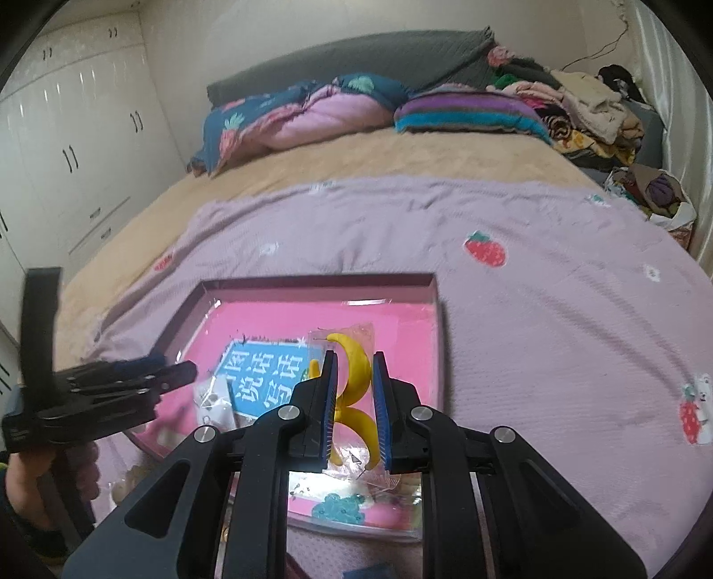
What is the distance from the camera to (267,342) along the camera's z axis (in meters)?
0.279

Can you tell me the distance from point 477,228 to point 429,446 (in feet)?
1.166

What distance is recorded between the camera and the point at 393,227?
39.0 centimetres

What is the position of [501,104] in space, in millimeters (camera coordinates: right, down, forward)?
(561, -715, 741)

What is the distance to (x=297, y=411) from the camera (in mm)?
73

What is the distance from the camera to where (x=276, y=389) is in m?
0.233

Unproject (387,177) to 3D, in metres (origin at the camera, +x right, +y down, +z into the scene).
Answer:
(0.072, -0.244, 0.544)

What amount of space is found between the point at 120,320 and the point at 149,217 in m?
0.864

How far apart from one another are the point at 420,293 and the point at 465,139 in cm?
77.2

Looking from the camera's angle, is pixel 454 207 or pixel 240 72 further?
pixel 240 72

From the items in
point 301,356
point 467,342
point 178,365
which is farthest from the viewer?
point 301,356

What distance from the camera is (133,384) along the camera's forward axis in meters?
0.130

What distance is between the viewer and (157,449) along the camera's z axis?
0.193 metres

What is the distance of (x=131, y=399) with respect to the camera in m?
0.119

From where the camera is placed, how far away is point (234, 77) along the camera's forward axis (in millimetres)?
1500

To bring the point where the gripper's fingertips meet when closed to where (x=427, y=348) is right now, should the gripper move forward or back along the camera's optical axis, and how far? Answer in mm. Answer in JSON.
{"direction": "forward", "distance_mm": 108}

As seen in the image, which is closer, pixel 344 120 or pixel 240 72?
pixel 344 120

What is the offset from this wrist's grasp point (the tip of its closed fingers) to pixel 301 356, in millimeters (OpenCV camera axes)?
(-51, 25, 126)

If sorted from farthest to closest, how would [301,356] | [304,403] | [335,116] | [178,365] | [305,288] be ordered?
[335,116], [305,288], [301,356], [178,365], [304,403]

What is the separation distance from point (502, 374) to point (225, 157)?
4.322 ft

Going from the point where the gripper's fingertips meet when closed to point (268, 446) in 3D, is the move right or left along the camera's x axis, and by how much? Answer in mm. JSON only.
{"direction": "left", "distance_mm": 23}

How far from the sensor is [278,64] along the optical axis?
142.0cm

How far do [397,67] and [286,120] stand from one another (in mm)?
984

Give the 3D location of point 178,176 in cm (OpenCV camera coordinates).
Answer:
(-180.9, -119.5, 220.1)

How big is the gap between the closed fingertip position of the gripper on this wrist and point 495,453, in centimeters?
8.2

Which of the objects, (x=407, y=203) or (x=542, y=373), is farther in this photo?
(x=407, y=203)
